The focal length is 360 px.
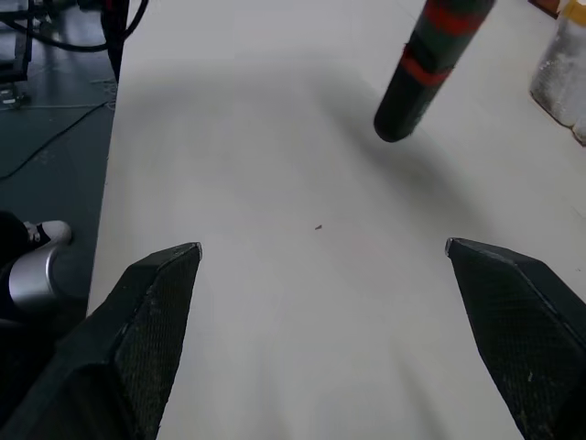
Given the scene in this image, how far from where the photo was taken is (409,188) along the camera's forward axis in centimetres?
30.5

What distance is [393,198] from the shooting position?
297 mm

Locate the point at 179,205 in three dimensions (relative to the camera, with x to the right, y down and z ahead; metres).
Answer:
(-0.089, -0.014, 0.283)

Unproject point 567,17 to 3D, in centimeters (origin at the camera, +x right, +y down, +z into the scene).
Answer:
(27.1, -20.3, 35.2)

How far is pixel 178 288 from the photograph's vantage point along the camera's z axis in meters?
0.083

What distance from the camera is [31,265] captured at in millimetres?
370

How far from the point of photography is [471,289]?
0.295ft

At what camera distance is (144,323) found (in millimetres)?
65

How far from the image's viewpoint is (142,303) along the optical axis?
2.57 inches

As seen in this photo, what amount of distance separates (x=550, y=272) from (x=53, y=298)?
40.5 cm

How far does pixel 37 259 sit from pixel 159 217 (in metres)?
0.200

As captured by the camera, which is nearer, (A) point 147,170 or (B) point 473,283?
(B) point 473,283

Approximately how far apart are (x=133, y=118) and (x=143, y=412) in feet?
1.123

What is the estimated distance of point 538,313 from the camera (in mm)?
66

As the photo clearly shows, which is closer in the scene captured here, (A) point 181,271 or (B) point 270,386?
(A) point 181,271

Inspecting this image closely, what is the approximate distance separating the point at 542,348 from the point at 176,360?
74 millimetres

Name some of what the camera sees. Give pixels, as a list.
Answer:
- screwdriver (428, 63)

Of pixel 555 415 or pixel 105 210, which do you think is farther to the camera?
pixel 105 210
